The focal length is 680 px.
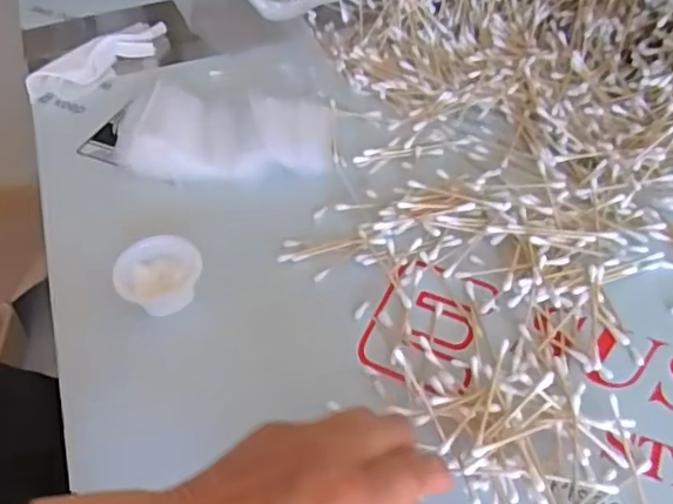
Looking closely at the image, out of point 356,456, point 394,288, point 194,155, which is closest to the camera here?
point 356,456

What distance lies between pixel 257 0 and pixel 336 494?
1.338ft

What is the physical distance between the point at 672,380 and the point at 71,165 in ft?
1.491

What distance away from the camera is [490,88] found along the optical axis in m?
0.569

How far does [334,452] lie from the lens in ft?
0.950

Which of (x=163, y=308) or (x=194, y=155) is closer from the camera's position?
(x=163, y=308)

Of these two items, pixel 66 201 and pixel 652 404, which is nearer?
pixel 652 404

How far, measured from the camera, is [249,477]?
11.22 inches

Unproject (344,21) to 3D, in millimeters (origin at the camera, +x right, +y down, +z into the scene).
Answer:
(8, -221, 654)

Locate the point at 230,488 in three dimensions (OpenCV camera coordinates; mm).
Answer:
(-44, 97, 283)

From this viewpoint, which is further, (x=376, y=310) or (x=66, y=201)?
(x=66, y=201)

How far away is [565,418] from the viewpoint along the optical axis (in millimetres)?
372

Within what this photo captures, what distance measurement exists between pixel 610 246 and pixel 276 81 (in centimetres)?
30.2

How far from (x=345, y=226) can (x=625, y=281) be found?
187 millimetres

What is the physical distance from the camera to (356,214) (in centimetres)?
48.6

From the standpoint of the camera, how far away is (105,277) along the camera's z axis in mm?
482

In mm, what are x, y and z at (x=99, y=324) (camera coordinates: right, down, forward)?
(-161, 49, 462)

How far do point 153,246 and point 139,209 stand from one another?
3.21 inches

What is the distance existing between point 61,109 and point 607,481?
0.511m

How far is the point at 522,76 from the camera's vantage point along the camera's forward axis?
0.564 metres

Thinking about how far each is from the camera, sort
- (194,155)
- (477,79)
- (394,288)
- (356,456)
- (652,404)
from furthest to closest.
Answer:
(477,79), (194,155), (394,288), (652,404), (356,456)

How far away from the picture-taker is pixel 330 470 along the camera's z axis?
283 mm

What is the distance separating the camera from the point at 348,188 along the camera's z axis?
20.05 inches
